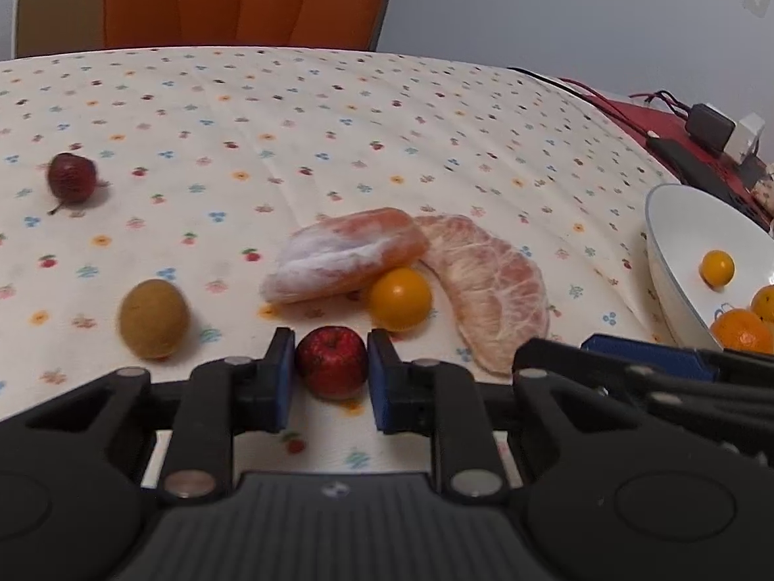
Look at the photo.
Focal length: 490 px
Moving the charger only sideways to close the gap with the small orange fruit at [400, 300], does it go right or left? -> left
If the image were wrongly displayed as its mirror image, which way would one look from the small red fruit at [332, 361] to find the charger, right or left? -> left
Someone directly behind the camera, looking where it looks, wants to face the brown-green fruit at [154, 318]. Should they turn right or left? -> left
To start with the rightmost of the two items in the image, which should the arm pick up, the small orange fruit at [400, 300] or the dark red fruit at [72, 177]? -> the small orange fruit
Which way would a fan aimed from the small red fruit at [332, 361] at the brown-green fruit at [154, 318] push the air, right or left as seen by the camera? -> left
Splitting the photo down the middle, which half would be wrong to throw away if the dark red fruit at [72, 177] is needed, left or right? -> left
